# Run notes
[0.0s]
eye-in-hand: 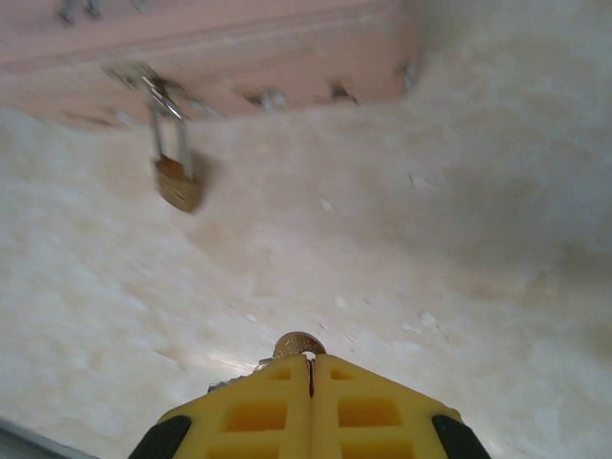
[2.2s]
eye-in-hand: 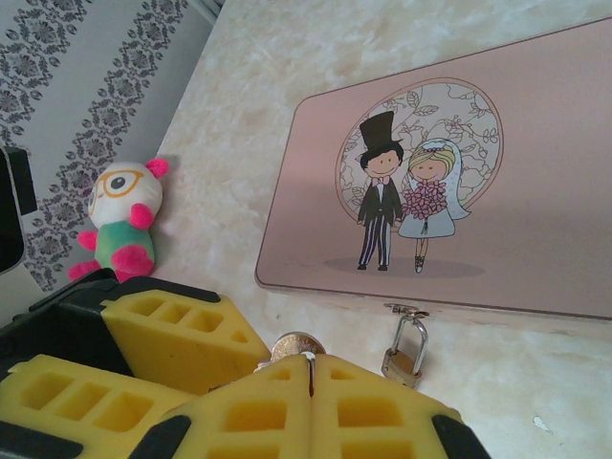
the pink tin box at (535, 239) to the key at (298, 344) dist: 15.2 centimetres
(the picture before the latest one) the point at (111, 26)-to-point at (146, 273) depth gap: 9.2 centimetres
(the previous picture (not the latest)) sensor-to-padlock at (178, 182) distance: 21.4 centimetres
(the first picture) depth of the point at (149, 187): 24.9 centimetres
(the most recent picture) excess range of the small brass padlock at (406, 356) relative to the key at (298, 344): 16.7 centimetres
